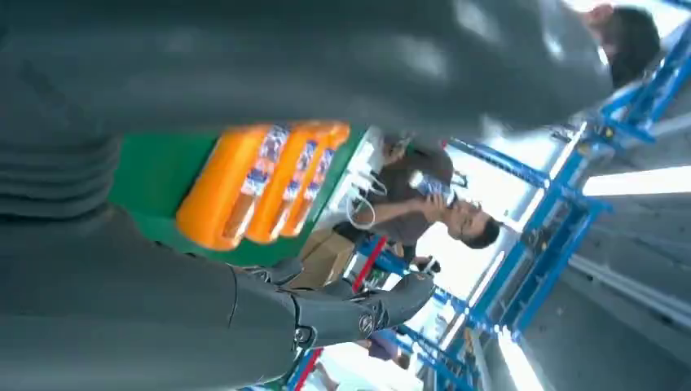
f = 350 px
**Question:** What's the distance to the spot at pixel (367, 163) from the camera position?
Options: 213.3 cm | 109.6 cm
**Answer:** 109.6 cm

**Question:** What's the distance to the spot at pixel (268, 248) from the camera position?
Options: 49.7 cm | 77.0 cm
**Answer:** 77.0 cm

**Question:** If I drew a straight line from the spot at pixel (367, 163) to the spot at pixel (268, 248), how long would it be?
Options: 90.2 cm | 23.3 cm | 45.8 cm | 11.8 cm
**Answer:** 45.8 cm

